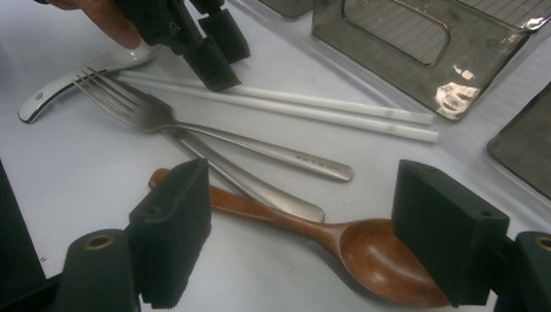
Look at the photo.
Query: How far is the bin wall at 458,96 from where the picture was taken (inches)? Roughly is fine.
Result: Roughly 8in from the viewpoint.
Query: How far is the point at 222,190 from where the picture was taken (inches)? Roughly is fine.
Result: Roughly 7in from the viewpoint.
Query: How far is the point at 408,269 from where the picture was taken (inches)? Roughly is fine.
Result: Roughly 6in from the viewpoint.
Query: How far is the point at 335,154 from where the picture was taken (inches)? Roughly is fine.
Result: Roughly 8in from the viewpoint.
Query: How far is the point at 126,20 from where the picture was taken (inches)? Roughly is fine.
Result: Roughly 7in from the viewpoint.
